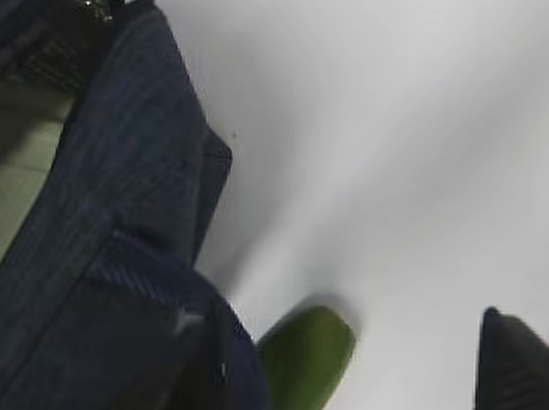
the point at (414,364) camera distance (m)	0.376
the point at (41,275) camera distance (m)	0.232
the point at (215,113) camera distance (m)	0.404
the point at (251,167) camera distance (m)	0.398
the point at (63,352) camera distance (m)	0.230
the point at (414,147) camera distance (m)	0.394
the point at (104,260) depth estimate (m)	0.231
